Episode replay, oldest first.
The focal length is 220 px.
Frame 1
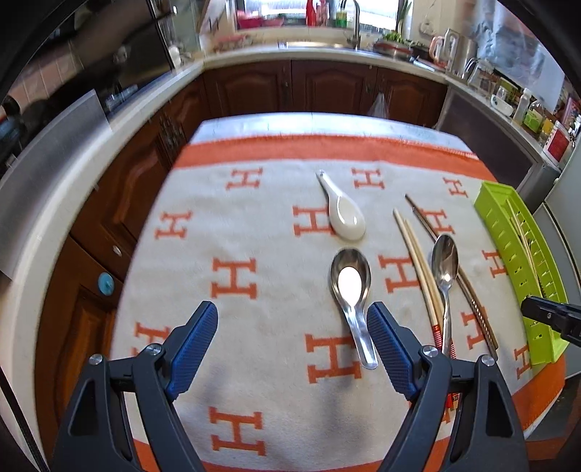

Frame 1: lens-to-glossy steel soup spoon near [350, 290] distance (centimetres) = 20
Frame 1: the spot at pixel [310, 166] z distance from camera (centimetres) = 31
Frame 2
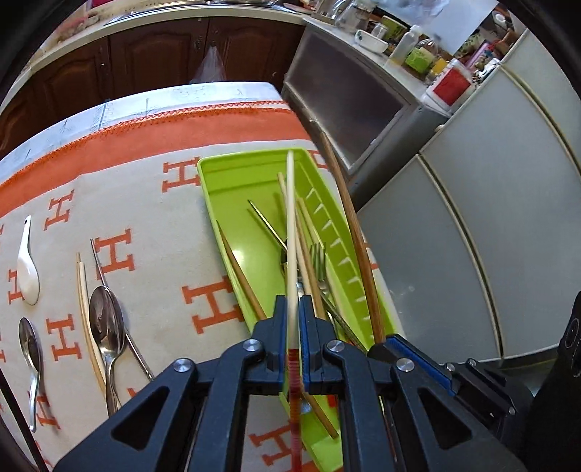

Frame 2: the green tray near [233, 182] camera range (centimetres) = 22
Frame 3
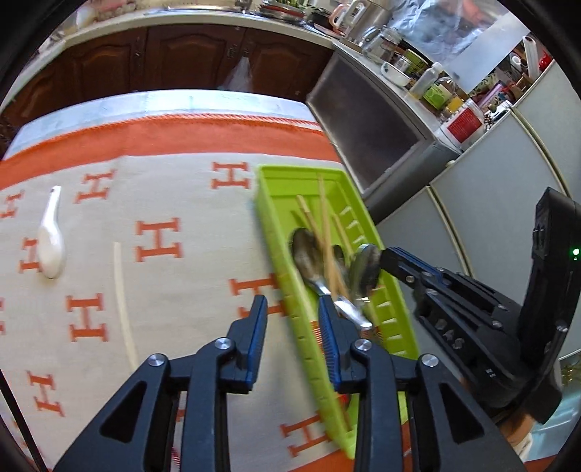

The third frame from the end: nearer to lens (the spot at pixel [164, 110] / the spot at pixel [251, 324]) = spot at pixel [251, 324]
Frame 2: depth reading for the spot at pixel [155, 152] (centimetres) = 22
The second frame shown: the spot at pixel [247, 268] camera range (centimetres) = 21
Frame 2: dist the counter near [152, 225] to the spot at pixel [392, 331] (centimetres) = 25
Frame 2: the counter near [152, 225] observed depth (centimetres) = 19
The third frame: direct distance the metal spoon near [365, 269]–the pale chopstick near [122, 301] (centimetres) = 23
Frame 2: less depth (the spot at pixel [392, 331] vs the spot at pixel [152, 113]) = spot at pixel [392, 331]
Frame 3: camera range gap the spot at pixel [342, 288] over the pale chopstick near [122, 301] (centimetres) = 6
